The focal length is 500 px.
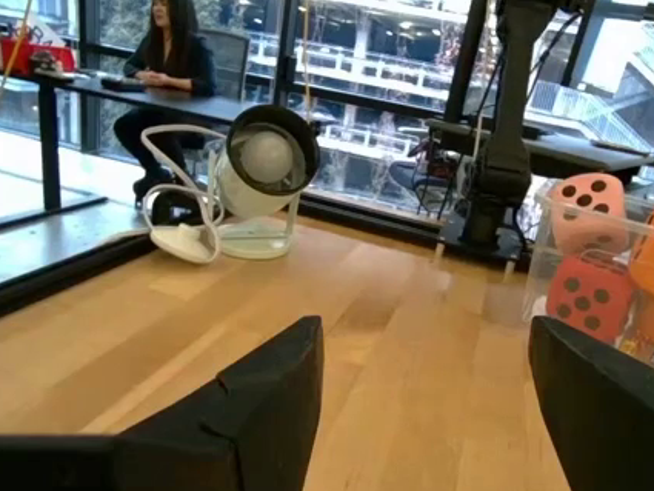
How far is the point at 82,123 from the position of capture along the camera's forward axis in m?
3.50

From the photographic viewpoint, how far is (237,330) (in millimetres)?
425

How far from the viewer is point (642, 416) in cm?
6.3

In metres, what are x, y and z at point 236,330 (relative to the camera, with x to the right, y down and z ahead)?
(-0.074, 0.071, 0.425)

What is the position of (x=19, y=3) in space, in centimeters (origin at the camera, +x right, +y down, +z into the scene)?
(-196.4, -155.3, 340.9)

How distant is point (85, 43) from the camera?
3301 millimetres

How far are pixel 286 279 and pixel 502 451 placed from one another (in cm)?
28.5

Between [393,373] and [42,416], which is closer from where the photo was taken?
[42,416]

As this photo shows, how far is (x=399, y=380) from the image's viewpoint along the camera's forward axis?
15.13 inches

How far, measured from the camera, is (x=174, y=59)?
118.01 inches

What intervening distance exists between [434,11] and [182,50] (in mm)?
1461

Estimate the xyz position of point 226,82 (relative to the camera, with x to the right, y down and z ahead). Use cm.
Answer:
(-58.8, -97.5, 306.1)

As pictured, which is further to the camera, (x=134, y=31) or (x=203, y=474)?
(x=134, y=31)

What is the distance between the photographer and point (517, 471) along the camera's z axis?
298 mm

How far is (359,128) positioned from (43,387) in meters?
2.66

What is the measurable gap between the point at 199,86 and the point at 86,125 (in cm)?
97.8

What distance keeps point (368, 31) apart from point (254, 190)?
2.38 metres

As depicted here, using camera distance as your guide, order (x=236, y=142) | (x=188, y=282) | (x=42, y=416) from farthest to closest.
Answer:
(x=236, y=142) → (x=188, y=282) → (x=42, y=416)

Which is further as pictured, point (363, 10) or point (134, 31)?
point (134, 31)

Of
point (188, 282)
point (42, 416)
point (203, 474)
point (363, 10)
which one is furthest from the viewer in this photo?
point (363, 10)

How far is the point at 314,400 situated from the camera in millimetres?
96

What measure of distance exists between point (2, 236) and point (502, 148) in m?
2.65

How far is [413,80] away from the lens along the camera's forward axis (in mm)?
2688
